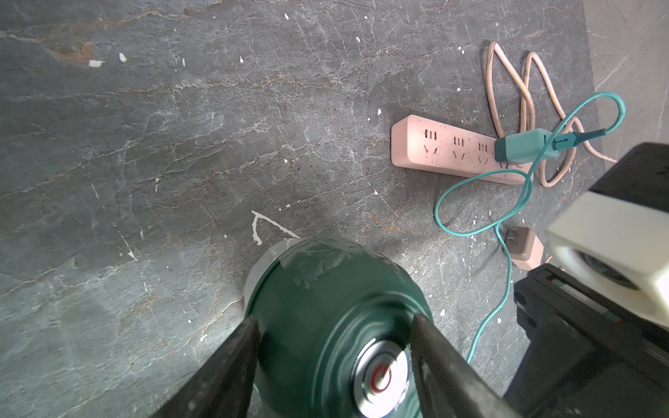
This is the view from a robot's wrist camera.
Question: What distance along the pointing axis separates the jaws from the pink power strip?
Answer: About 0.173 m.

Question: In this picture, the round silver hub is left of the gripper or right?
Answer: I'd say right.

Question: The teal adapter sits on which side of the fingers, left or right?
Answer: Right!

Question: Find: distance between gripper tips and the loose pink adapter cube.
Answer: 0.329 m away.

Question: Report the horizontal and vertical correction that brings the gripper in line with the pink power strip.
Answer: About 0.115 m to the right and 0.023 m up.

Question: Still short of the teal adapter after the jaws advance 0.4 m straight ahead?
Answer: no

